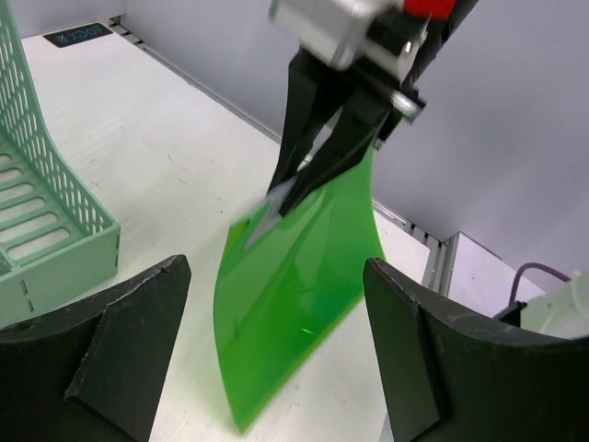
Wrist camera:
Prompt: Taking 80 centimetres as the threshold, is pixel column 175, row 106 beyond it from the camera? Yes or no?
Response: No.

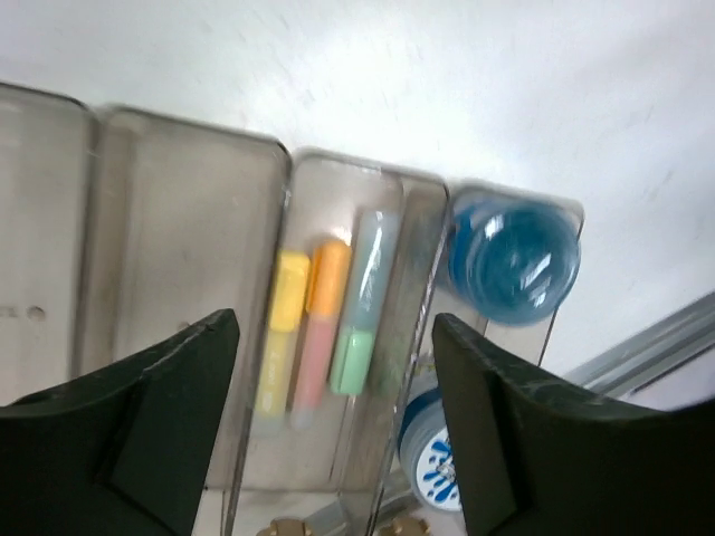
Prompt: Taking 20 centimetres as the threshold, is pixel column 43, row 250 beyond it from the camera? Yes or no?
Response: Yes.

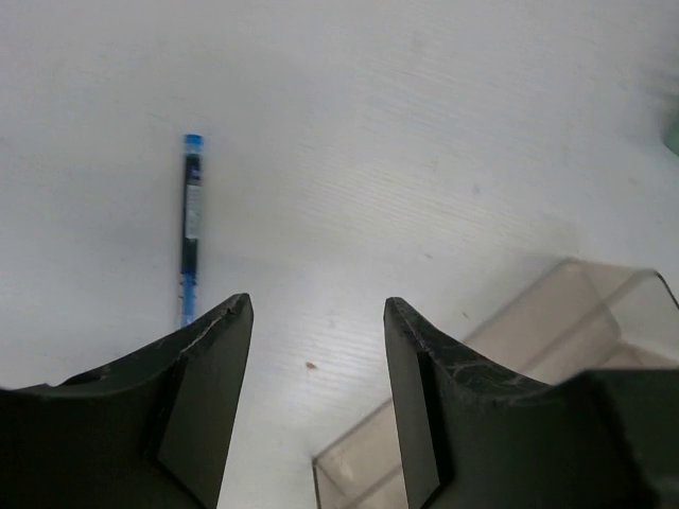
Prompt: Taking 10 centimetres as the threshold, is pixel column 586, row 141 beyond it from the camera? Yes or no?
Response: Yes.

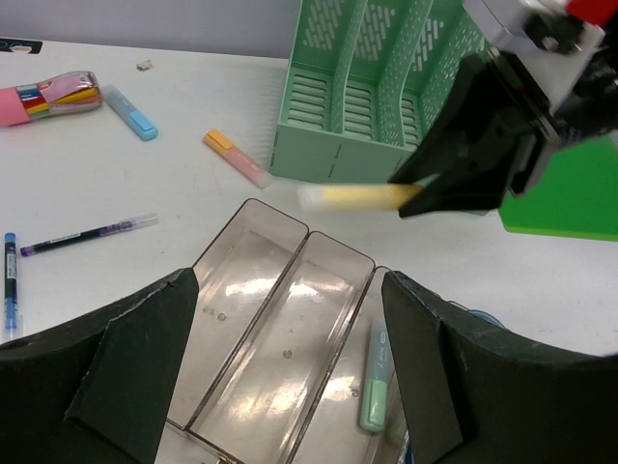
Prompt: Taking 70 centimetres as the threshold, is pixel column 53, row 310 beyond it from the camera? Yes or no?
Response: No.

